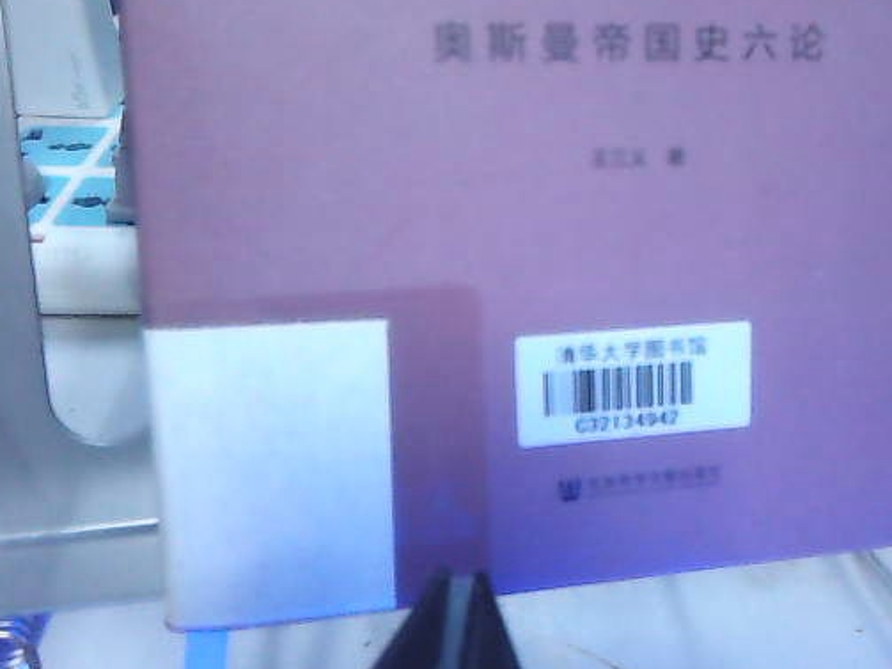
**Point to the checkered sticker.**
Not found.

**The barcode sticker less wide than 30mm?**
Yes.

